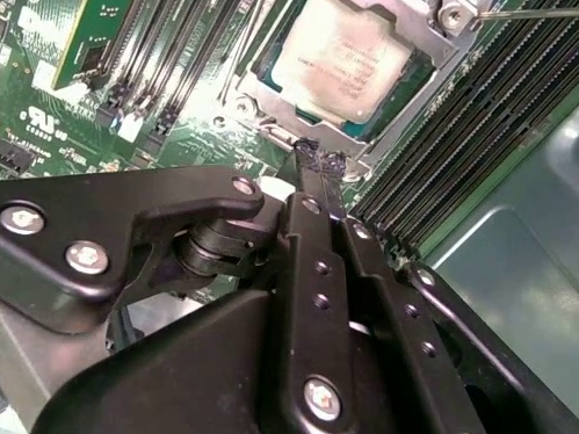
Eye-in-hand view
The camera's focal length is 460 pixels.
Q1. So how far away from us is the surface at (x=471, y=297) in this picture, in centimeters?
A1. 19.3 cm.

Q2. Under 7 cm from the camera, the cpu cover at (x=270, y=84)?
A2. No.

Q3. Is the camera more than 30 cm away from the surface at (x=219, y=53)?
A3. No.

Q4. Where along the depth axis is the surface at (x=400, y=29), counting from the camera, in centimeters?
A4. 16.5 cm.

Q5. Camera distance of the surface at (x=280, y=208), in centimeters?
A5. 12.5 cm.

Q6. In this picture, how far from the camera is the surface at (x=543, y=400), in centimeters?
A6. 9.4 cm.

